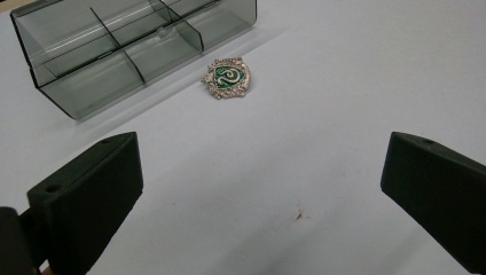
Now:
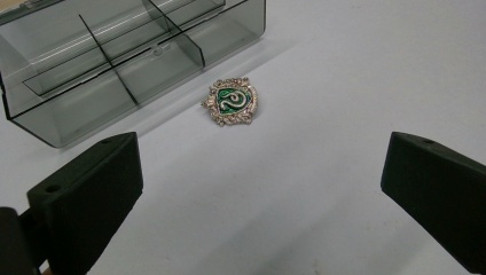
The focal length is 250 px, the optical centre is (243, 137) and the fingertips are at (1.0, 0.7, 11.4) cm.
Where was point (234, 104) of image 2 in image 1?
[229, 80]
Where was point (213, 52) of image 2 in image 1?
[211, 38]
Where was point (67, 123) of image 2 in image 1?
[81, 99]
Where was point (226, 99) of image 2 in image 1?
[222, 75]
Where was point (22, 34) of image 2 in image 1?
[39, 25]
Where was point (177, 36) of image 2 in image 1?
[177, 21]
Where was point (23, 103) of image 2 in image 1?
[45, 80]
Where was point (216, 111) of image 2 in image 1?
[213, 86]
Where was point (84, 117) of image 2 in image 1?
[98, 92]
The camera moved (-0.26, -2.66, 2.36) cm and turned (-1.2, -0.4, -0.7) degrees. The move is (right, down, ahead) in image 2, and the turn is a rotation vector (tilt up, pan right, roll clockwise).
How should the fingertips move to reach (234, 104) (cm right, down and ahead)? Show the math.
Same point in image 1: (229, 80)
Lens distortion: small
Corrected for the turn = (229, 80) rotated by (1.2, 0.4, 0.7) degrees = (231, 74)
Parallax in y = 74 - 104 = -30 px
Pixels from centre = 74 - 137 = -63 px
Depth = (focal length × move down - pixels from centre × move ahead) / parallax = (250 × (-2.66) - (-63) × 2.36) / (-30) = (-665 - (-148.68)) / (-30) = -516.32 / (-30) = 17.2 cm
Right of the camera = (x - centre x) × depth / focal length = (234 - 243) × 17.2 / 250 = -0.6 cm
Down from the camera = (y - centre y) × depth / focal length = (104 - 137) × 17.2 / 250 = -2.3 cm
Offset = (right, down, depth) - fingertips = (-0.6, -2.3, 17.2) - (1.0, 0.7, 11.4) = (-1.6, -3.0, 5.8) cm
Between the fingers? no
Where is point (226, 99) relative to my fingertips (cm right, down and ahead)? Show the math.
Same point in image 1: (222, 75)
Lens distortion: small
Corrected for the turn = (222, 75) rotated by (1.2, 0.4, 0.7) degrees = (224, 69)
Parallax in y = 69 - 99 = -30 px
Pixels from centre = 69 - 137 = -68 px
Depth = (focal length × move down - pixels from centre × move ahead) / parallax = (250 × (-2.66) - (-68) × 2.36) / (-30) = (-665 - (-160.48)) / (-30) = -504.52 / (-30) = 16.8 cm
Right of the camera = (x - centre x) × depth / focal length = (226 - 243) × 16.8 / 250 = -1.1 cm
Down from the camera = (y - centre y) × depth / focal length = (99 - 137) × 16.8 / 250 = -2.6 cm
Offset = (right, down, depth) - fingertips = (-1.1, -2.6, 16.8) - (1.0, 0.7, 11.4) = (-2.1, -3.3, 5.4) cm
Between the fingers? no
